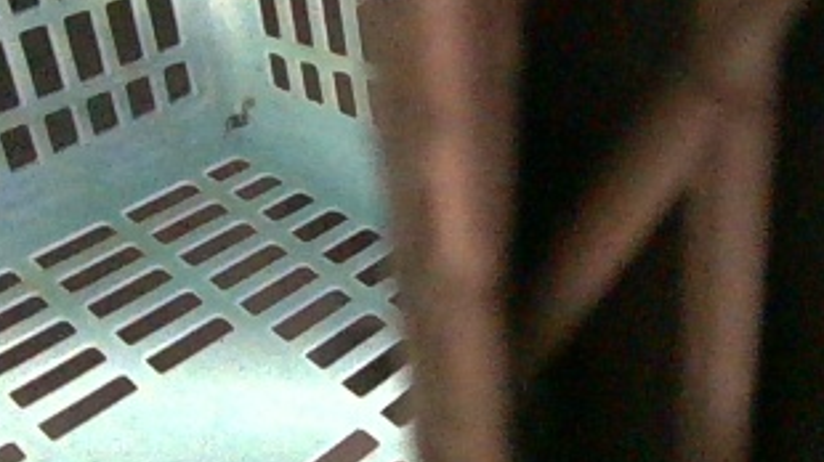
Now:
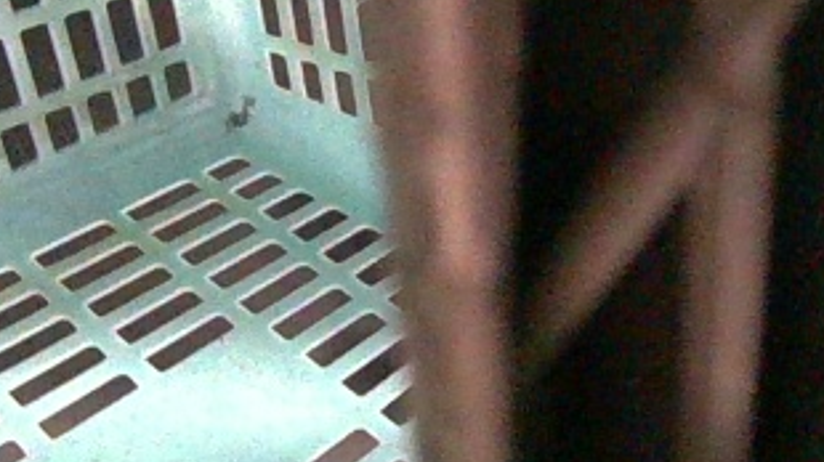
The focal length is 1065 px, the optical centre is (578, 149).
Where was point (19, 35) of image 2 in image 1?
[18, 37]
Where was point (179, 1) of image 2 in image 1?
[178, 2]
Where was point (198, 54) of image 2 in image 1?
[196, 55]
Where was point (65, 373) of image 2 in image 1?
[65, 374]
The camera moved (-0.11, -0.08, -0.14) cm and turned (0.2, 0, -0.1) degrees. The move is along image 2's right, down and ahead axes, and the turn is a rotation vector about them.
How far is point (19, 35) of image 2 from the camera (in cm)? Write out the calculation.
In image 1: (18, 37)
Lens distortion: small
Without the rotation = (18, 37) rotated by (-0.2, 0, 0.1) degrees = (18, 40)
Shift in y = 40 - 35 = 5 px, too small to triangulate
Depth by eye ~ 29.7 cm
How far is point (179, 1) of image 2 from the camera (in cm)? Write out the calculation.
In image 1: (178, 2)
Lens distortion: small
Without the rotation = (178, 2) rotated by (-0.2, 0, 0.1) degrees = (178, 5)
Shift in y = 5 - 1 = 4 px, too small to triangulate
Depth by eye ~ 33.0 cm
